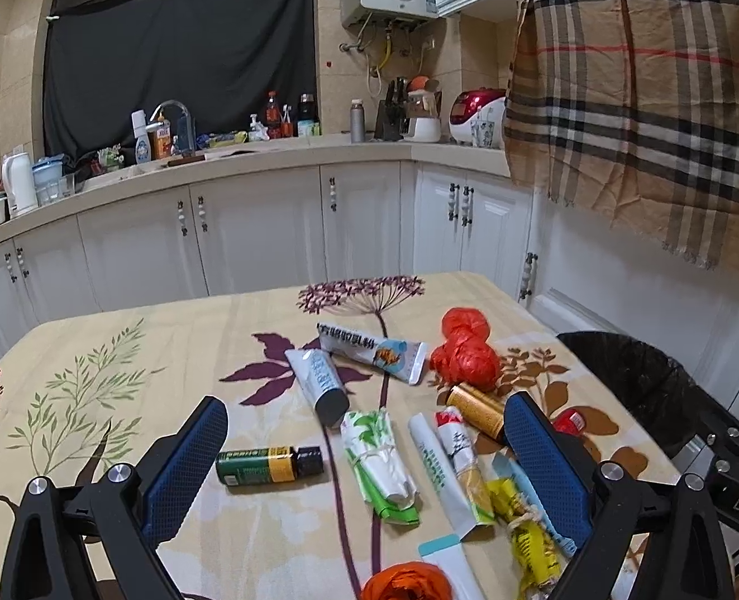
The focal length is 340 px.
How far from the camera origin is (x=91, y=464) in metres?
0.182

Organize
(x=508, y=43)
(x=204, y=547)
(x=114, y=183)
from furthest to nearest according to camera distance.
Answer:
(x=508, y=43) > (x=114, y=183) > (x=204, y=547)

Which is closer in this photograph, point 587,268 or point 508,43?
point 587,268

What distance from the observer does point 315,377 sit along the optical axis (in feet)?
0.835

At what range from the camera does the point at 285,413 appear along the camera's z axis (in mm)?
256

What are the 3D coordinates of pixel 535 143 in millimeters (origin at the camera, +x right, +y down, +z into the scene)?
(343, -324, 597)

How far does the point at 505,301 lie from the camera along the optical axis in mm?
409

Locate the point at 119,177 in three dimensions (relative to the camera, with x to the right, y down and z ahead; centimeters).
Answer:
(-114.4, -56.7, 119.0)

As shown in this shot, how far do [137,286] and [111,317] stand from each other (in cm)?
73.2

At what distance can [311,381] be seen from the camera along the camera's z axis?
25.7 centimetres

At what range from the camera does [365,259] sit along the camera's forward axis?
1.282m

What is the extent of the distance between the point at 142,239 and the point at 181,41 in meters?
1.086

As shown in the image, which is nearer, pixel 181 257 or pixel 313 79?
pixel 181 257

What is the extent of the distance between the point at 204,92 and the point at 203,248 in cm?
88.4

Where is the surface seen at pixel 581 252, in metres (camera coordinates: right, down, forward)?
(0.436, -0.099, 0.606)

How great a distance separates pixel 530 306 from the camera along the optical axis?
0.779 metres

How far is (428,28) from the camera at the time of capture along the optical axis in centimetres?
129.6

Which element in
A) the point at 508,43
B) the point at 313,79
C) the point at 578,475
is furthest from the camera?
the point at 313,79

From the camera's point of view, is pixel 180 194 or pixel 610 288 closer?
pixel 610 288

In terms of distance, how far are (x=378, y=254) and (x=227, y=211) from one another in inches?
22.65

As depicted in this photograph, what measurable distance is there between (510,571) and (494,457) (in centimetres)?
8.5

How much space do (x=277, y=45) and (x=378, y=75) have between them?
1.743ft

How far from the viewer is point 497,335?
344 millimetres
